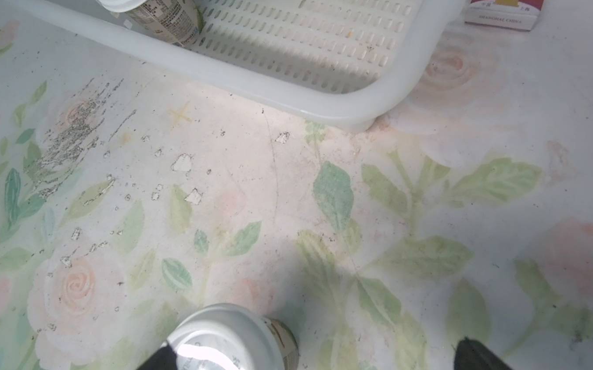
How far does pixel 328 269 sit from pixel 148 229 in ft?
0.555

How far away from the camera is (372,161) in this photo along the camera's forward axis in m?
0.229

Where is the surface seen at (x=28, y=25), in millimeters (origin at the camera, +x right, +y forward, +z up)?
(-361, 419, 201)

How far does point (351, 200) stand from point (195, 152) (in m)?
0.152

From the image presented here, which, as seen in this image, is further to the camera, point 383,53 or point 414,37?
point 383,53

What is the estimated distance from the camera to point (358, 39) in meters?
0.260

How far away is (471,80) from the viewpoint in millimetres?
222

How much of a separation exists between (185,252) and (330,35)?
0.220 meters

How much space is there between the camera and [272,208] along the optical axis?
24.4 cm

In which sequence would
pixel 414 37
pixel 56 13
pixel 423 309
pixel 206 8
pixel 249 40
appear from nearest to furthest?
pixel 414 37 → pixel 423 309 → pixel 56 13 → pixel 249 40 → pixel 206 8

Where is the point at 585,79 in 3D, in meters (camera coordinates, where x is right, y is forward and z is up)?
(0.204, 0.198, 0.070)

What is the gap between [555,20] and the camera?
21.4 cm

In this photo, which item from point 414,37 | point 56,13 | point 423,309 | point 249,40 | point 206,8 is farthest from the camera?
point 206,8

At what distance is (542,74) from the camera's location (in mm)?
207

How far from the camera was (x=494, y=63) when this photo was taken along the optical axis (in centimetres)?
22.0

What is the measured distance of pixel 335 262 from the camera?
21.8 cm

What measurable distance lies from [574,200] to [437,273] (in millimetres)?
98

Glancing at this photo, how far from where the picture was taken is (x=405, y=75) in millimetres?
127

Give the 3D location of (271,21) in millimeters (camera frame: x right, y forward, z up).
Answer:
(-23, 290, 148)

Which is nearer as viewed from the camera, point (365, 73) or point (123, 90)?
point (365, 73)

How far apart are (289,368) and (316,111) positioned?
151 mm

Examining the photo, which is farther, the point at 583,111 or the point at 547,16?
the point at 547,16
